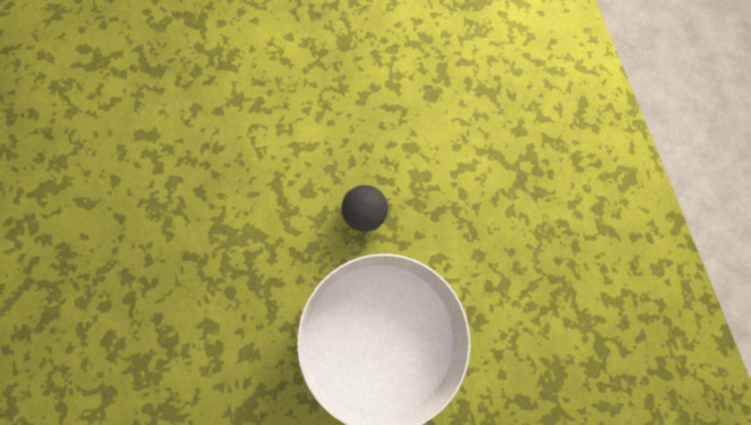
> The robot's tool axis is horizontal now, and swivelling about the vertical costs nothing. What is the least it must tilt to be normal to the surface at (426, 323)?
~90 degrees
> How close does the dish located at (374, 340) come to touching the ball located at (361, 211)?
~2.5 cm
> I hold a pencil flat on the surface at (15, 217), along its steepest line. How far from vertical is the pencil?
~90 degrees
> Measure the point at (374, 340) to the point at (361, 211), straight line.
~10.7 cm
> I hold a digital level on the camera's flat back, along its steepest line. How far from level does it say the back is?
~14 degrees
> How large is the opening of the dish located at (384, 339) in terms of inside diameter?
~12.4 cm
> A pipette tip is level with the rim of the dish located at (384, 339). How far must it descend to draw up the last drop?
~4.3 cm
